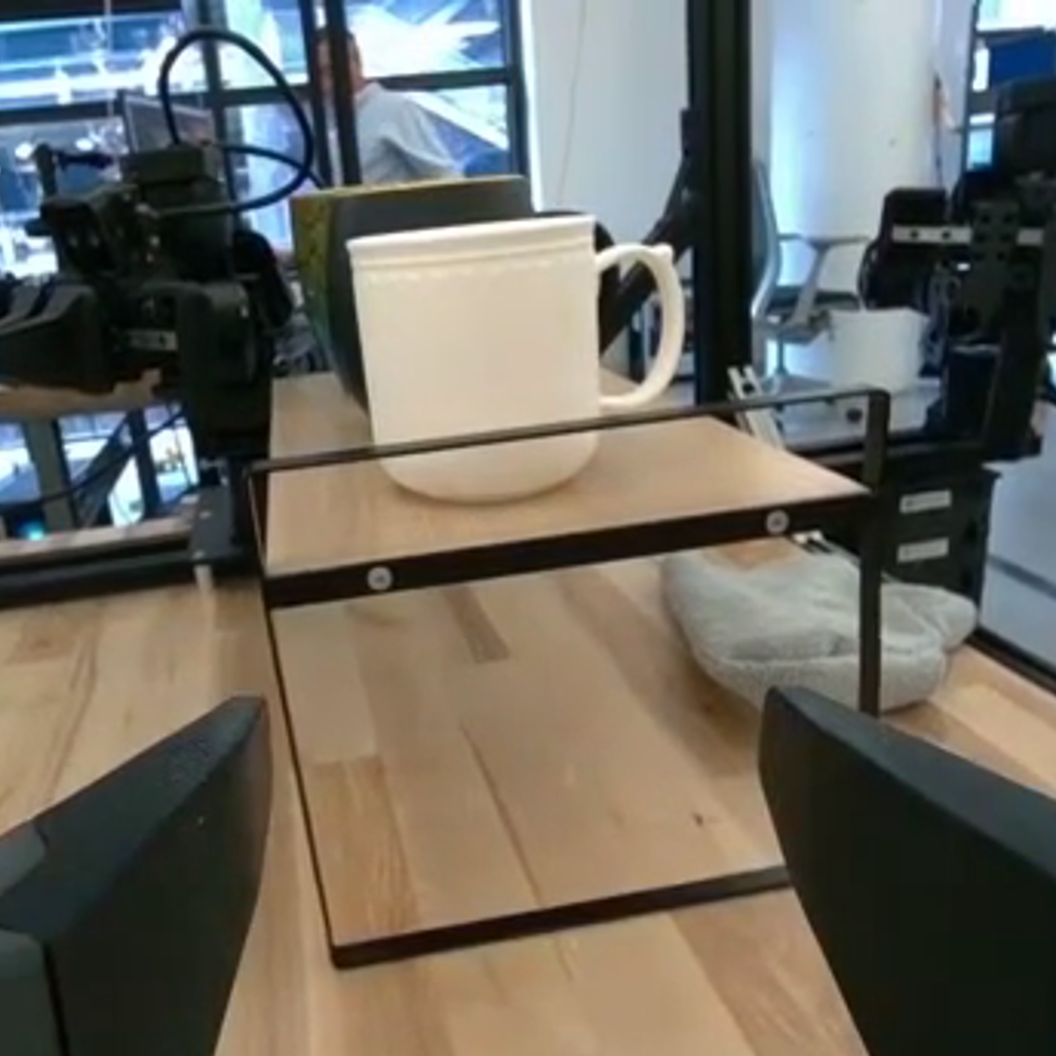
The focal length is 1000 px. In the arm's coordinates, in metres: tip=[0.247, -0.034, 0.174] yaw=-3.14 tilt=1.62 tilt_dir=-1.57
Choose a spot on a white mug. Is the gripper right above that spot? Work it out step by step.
White mug: at (480, 351)
Going straight down, the gripper lands: below the image
Offset right in the image ≈ 0.011 m
Offset up in the image ≈ 0.244 m
Image right, in the arm's axes = (cos(yaw), sin(yaw)) = (cos(-3.14), sin(-3.14)) = (-1.000, -0.002)
Image up, in the arm's axes = (-sin(yaw), cos(yaw)) = (0.002, -1.000)
Move = offset right · image right + offset up · image up = 0.011 · (-1.000, -0.002) + 0.244 · (0.002, -1.000) = (-0.011, -0.244) m
Goal = tip + move = (0.247, -0.034) + (-0.011, -0.244) = (0.236, -0.278) m
Length of the move = √((-0.011)² + (-0.244)²) = 0.244 m
Lined up (within 0.02 m)? 0.244 ≥ 0.02, so no
